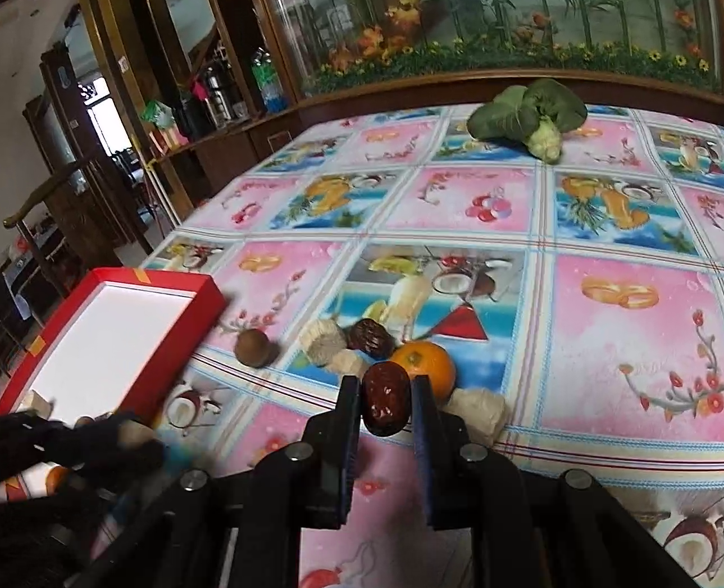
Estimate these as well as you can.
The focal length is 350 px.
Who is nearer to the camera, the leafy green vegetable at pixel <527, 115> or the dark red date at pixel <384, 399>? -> The dark red date.
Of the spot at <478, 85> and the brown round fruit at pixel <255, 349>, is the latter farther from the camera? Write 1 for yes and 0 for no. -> 0
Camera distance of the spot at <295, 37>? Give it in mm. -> 1177 mm.
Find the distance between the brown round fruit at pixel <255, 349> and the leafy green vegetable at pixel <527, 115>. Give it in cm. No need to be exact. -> 34 cm.
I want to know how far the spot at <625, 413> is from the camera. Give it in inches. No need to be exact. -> 5 in.
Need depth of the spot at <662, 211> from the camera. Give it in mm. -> 208 mm.
